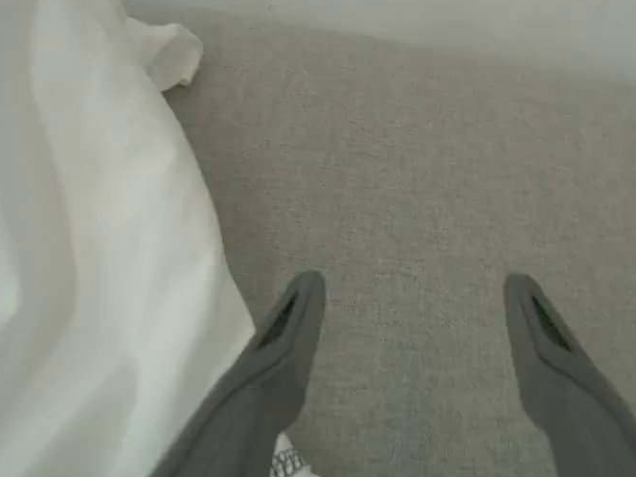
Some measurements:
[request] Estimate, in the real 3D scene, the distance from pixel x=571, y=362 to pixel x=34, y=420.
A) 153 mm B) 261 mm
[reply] A
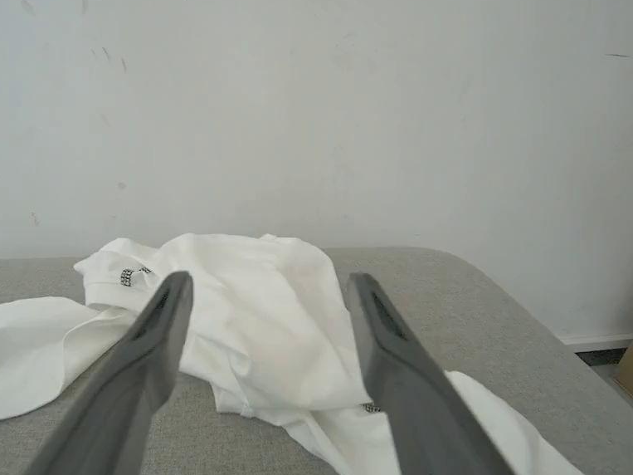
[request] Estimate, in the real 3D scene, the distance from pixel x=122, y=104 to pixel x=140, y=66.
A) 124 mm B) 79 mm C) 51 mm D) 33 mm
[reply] C
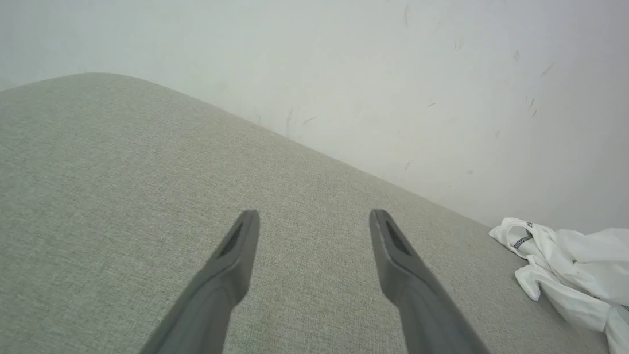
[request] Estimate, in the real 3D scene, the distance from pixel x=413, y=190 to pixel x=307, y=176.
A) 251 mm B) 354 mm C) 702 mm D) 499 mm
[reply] B
